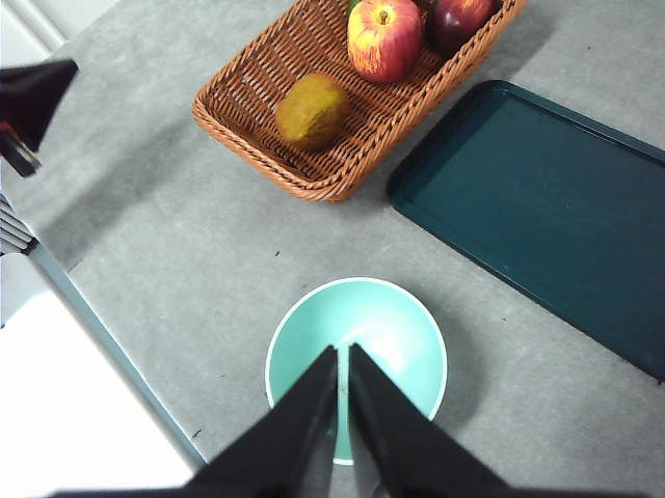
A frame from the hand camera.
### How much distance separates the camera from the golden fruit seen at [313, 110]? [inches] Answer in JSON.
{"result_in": 16.1}

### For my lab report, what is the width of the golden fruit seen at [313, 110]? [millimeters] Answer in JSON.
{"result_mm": 57}

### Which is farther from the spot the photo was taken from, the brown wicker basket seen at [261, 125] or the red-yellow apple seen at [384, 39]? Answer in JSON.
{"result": "brown wicker basket"}

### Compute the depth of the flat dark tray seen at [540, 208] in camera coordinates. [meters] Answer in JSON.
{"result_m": 0.378}

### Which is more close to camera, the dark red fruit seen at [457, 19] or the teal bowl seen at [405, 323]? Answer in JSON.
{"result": "teal bowl"}

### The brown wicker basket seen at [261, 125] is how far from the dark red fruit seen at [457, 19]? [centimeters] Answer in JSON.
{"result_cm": 21.0}

